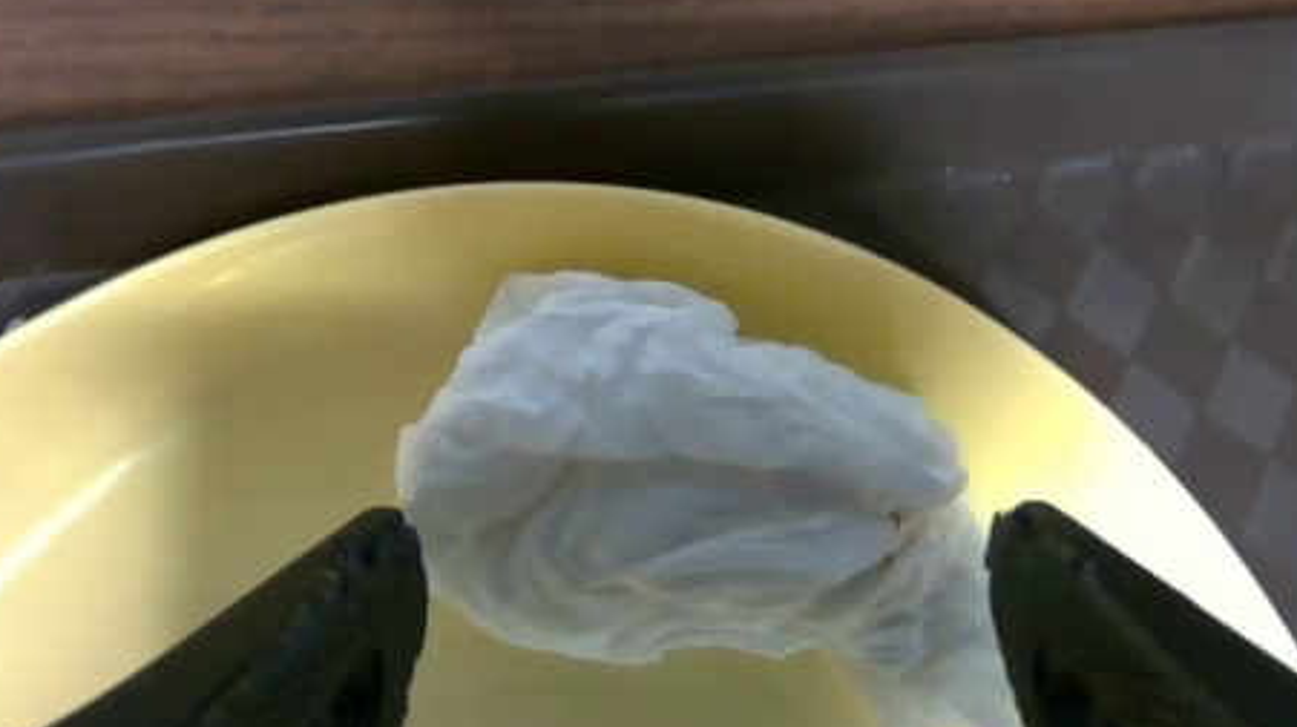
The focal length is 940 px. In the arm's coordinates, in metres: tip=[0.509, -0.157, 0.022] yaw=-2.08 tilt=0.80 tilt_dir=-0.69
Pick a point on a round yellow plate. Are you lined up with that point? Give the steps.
Round yellow plate: at (150, 458)
Spot straight below the gripper: (690, 556)
Offset right in the image ≈ -0.060 m
Offset up in the image ≈ 0.010 m
Image right, in the arm's axes = (cos(yaw), sin(yaw)) = (cos(-2.08), sin(-2.08)) = (-0.487, -0.873)
Image up, in the arm's axes = (-sin(yaw), cos(yaw)) = (0.873, -0.487)
Move = offset right × image right + offset up × image up = -0.060 × (-0.487, -0.873) + 0.010 × (0.873, -0.487) = (0.038, 0.048) m
Target = tip + move = (0.509, -0.157) + (0.038, 0.048) = (0.547, -0.109) m
Distance to move = √(0.038² + 0.048²) = 0.061 m
Lined up (within 0.02 m)? 0.061 ≥ 0.02, so no
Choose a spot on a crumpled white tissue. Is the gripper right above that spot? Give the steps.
Crumpled white tissue: at (668, 466)
Spot straight below the gripper: (690, 556)
Offset right in the image ≈ -0.003 m
Offset up in the image ≈ 0.009 m
Image right, in the arm's axes = (cos(yaw), sin(yaw)) = (cos(-2.08), sin(-2.08)) = (-0.487, -0.873)
Image up, in the arm's axes = (-sin(yaw), cos(yaw)) = (0.873, -0.487)
Move = offset right × image right + offset up × image up = -0.003 × (-0.487, -0.873) + 0.009 × (0.873, -0.487) = (0.009, -0.002) m
Target = tip + move = (0.509, -0.157) + (0.009, -0.002) = (0.518, -0.159) m
Distance to move = √(0.009² + (-0.002)²) = 0.009 m
Lined up (within 0.02 m)? 0.009 < 0.02, so yes
